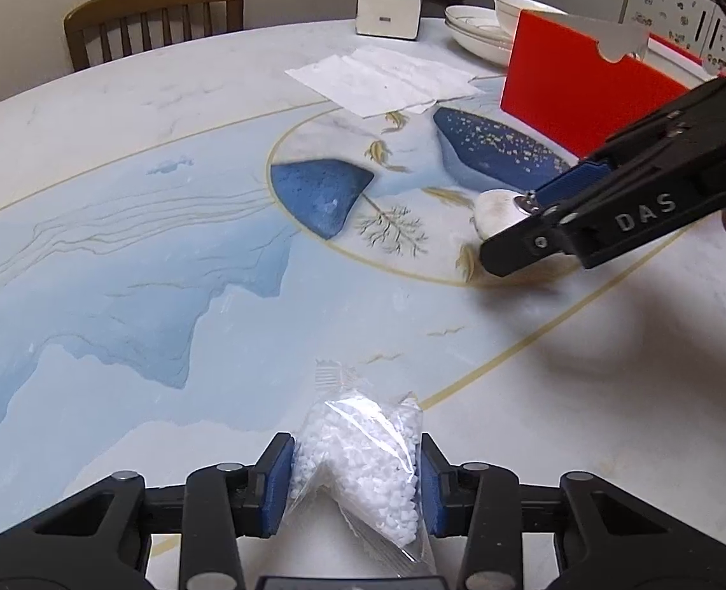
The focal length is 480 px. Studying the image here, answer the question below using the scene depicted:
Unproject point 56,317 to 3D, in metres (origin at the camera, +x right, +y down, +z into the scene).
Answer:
(-0.164, 0.009, 0.218)

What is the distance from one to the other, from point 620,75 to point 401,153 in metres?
0.196

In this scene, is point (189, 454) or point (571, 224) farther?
point (189, 454)

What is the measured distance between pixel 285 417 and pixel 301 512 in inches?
1.69

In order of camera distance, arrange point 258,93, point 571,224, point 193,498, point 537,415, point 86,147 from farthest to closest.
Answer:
point 258,93 > point 86,147 > point 537,415 > point 571,224 > point 193,498

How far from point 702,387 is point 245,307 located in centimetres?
25.6

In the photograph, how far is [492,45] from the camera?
511 mm

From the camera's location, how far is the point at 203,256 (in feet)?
0.845

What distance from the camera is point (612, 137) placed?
0.219m

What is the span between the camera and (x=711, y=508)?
0.166m

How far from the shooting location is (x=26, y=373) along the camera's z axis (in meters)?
0.192

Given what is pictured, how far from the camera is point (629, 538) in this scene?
0.204ft

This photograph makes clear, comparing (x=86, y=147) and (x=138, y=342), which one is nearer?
(x=138, y=342)

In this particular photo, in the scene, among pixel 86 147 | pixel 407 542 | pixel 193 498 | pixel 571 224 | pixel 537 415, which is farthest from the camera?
pixel 86 147

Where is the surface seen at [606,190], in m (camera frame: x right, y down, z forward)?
(0.086, -0.038, 0.152)

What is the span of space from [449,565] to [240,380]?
117mm

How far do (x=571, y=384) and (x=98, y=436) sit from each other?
219 millimetres

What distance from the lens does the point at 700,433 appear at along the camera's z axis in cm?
19.6

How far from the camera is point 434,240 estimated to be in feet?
0.921

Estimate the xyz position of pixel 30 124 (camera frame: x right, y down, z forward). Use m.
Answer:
(-0.348, -0.189, 0.392)

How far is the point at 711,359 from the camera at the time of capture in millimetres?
233

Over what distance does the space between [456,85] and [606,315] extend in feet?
1.074

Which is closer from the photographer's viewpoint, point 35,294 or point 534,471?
point 534,471
